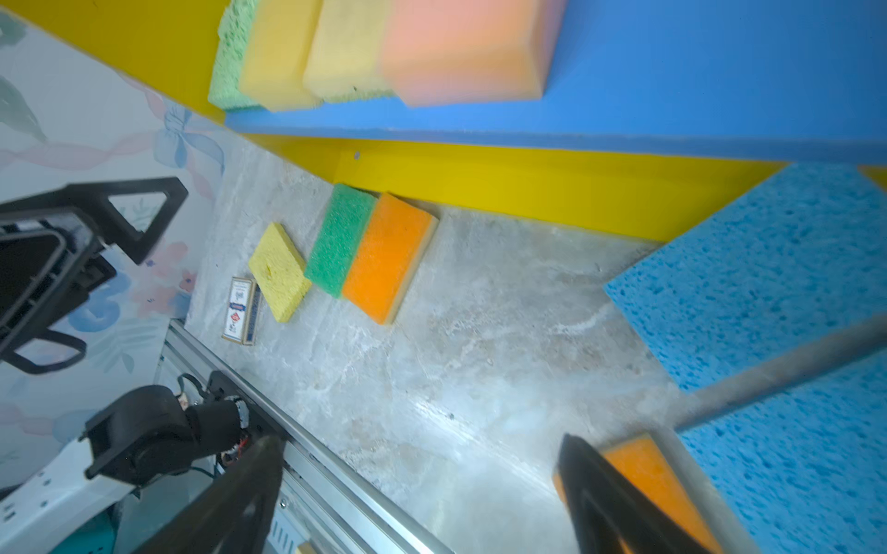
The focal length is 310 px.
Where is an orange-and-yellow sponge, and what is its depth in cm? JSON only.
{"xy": [402, 227], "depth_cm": 31.4}
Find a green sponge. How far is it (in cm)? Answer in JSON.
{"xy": [352, 204], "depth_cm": 35.7}
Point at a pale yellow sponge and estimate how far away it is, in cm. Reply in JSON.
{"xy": [343, 72], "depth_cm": 16.7}
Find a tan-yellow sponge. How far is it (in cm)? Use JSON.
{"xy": [275, 262], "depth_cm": 42.8}
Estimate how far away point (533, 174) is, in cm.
25.8
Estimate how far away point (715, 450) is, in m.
0.180
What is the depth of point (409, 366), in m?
0.310
